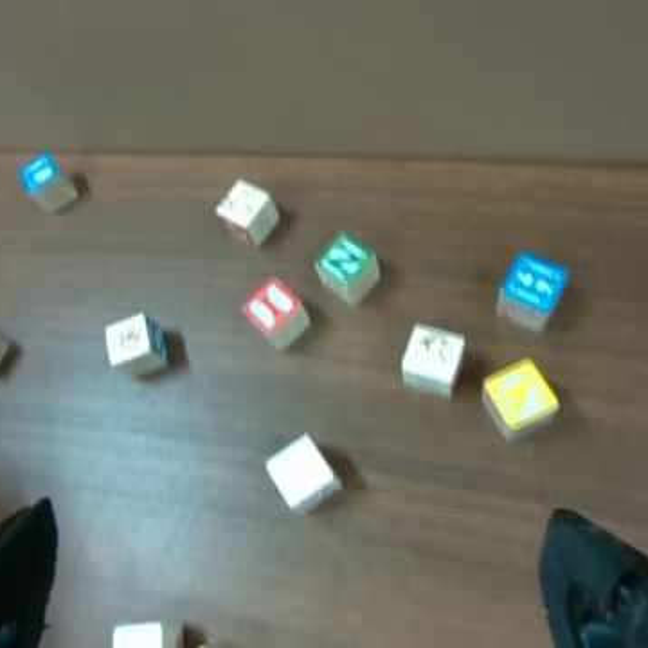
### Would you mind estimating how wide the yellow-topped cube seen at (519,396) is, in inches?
1.4

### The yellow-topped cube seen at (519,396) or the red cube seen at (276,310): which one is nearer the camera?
yellow-topped cube

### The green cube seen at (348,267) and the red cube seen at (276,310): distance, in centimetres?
5.4

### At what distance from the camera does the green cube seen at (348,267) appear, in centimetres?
37.9

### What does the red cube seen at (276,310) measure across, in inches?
1.7

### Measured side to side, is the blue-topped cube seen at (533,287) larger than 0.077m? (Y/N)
N

